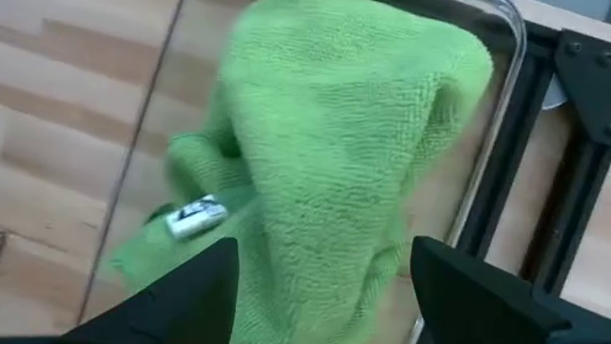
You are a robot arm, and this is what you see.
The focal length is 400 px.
Operator: What is the distance between the camera and the surface at <310, 36>? Answer in a sentence.
Robot: The surface at <310, 36> sits about 18.5 centimeters away.
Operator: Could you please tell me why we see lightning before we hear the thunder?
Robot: Light travels through air much faster than sound does, so the flash reaches us first.
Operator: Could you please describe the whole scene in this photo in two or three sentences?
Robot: A crumpled green cloth with a fuzzy texture lies over a wooden surface with light and darker strips, with what look like clear edges of a see-through container around it. A small whitish and silvery object sits on the left part of the cloth. Black bars with a bolted bracket run along the right side, and dark gripper fingers show at the bottom.
Operator: Length of the straight line joining the green towel at <347, 123> and the surface at <310, 36>? Tell me briefly.
Robot: About 5.3 centimeters.
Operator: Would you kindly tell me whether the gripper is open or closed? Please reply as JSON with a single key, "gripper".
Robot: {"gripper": "open"}
